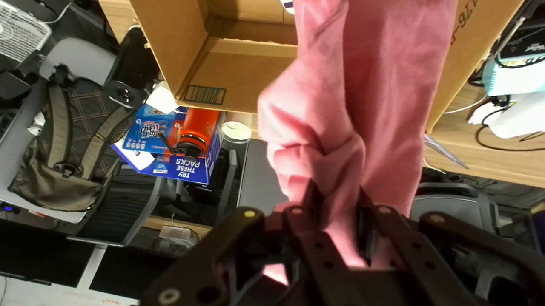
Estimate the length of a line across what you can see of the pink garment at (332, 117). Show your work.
Physical span ~ 8.7 cm
Opposite edges: (259, 101), (422, 137)
Apparent span = sqrt((422 - 259)**2 + (137 - 101)**2) = 167 px
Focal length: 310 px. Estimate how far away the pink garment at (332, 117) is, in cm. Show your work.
Depth = focal length * physical span / apparent span = 310 * 8.7 / 167 = 16.1 cm
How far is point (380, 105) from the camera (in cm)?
15.6
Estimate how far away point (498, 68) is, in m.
0.607
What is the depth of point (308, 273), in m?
0.085
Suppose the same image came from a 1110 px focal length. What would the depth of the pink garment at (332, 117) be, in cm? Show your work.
Depth = focal length * physical span / apparent span = 1110 * 8.7 / 167 = 57.8 cm
